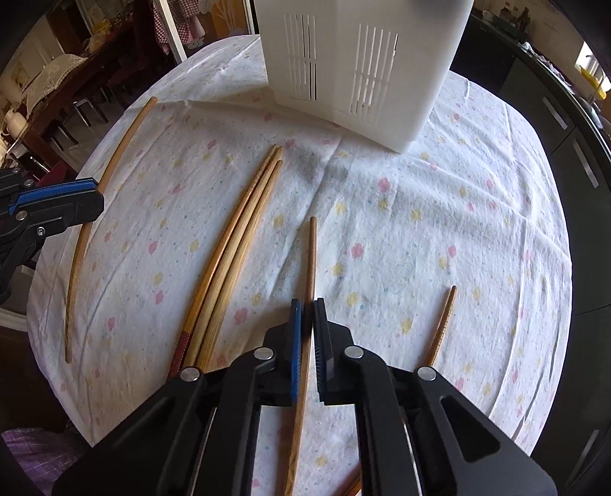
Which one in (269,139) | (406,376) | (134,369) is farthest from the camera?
(269,139)

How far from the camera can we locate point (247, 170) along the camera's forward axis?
0.162 meters

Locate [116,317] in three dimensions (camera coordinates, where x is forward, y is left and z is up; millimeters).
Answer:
(129, 139, -48)

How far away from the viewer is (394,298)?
0.128 metres

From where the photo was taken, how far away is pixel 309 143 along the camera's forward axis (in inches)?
6.48

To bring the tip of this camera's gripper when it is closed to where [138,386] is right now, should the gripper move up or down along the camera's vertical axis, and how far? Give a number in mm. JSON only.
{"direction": "down", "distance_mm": 57}

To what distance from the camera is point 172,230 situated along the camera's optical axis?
0.149 meters

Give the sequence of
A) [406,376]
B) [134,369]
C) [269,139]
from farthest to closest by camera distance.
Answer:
[269,139] > [134,369] > [406,376]

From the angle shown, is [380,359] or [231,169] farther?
[231,169]

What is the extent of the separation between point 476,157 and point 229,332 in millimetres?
248

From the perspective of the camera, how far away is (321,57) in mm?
118

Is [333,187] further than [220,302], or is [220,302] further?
[333,187]

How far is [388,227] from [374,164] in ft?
0.162

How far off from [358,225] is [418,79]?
10.1cm

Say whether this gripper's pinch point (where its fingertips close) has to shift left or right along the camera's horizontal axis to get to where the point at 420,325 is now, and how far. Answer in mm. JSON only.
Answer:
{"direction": "right", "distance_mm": 68}

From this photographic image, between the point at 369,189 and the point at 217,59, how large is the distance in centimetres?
31.2

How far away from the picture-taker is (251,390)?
6.4cm

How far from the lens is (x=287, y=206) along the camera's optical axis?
0.150 meters

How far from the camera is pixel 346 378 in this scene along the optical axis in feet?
0.232

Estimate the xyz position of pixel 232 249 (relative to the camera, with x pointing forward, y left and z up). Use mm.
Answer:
(138, 43, 2)

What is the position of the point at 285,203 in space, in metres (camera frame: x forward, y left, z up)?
(0.151, 0.012, 0.032)

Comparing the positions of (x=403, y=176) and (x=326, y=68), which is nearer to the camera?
(x=326, y=68)

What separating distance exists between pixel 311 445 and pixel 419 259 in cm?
13.1

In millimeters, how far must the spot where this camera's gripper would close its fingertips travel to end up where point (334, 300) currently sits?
19

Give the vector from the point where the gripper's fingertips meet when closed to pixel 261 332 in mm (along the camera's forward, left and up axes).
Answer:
(-4, 25, -8)

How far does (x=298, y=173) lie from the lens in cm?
15.9

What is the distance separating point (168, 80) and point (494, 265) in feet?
1.443
